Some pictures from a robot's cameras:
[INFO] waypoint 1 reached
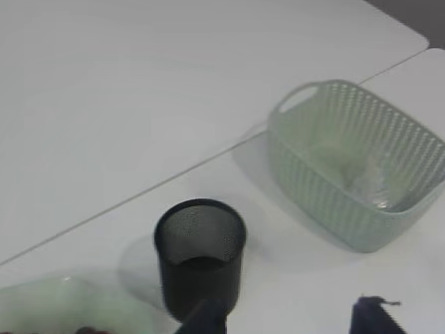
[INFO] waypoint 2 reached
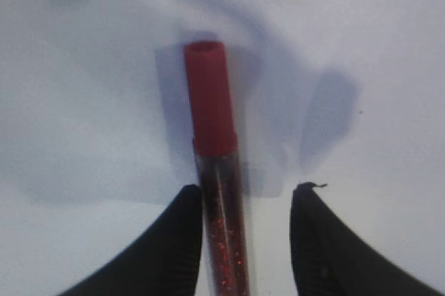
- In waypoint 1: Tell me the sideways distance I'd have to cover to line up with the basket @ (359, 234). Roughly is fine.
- Right 0.08 m
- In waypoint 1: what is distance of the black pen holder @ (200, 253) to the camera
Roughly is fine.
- Approx. 0.53 m
